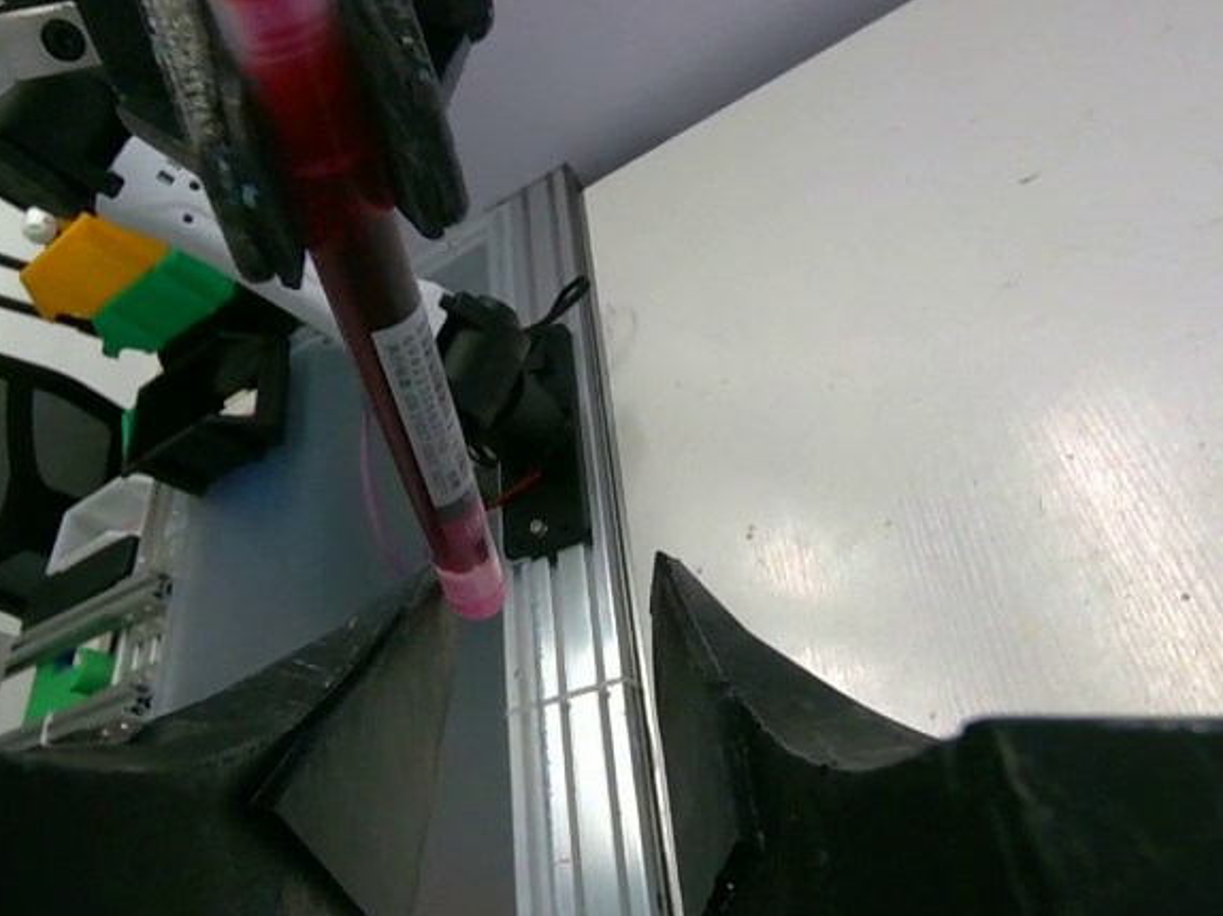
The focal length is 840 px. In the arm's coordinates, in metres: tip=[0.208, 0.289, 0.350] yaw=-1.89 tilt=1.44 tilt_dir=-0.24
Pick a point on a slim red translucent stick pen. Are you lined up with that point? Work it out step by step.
Slim red translucent stick pen: at (273, 9)
Spot straight below the gripper: (954, 826)
Error right in the picture ≈ 0.039 m (measured parallel to the ground, though from here the point appears left of the landing spot)
Error up in the picture ≈ 0.002 m
Picture right, in the arm's axes = (cos(yaw), sin(yaw)) = (cos(-1.89), sin(-1.89)) = (-0.314, -0.949)
Picture up, in the arm's axes = (-sin(yaw), cos(yaw)) = (0.949, -0.314)
Move = error right × picture right + error up × picture up = 0.039 × (-0.314, -0.949) + 0.002 × (0.949, -0.314) = (-0.010, -0.038) m
New position = tip + move = (0.208, 0.289) + (-0.010, -0.038) = (0.198, 0.251) m
Distance to move = √((-0.010)² + (-0.038)²) = 0.039 m
Lined up (within 0.02 m)? 0.039 ≥ 0.02, so no
